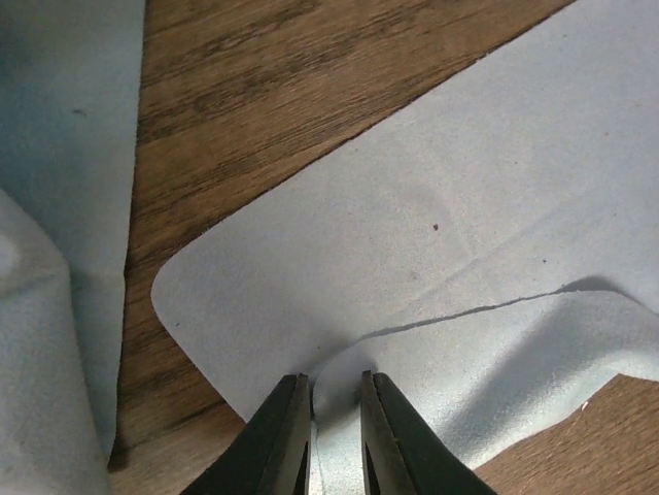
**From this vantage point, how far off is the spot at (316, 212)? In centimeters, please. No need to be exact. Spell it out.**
nine centimetres

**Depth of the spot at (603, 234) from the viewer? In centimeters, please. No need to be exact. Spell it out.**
ten centimetres

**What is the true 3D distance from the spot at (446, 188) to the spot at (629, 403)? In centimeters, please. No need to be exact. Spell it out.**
nine centimetres

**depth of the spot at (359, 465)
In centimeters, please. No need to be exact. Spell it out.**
ten centimetres

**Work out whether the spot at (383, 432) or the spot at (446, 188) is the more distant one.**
the spot at (446, 188)

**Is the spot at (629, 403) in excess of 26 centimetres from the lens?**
nope

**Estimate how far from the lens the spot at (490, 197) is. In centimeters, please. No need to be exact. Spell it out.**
nine centimetres

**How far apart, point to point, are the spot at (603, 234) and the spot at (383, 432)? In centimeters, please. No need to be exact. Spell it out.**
eight centimetres

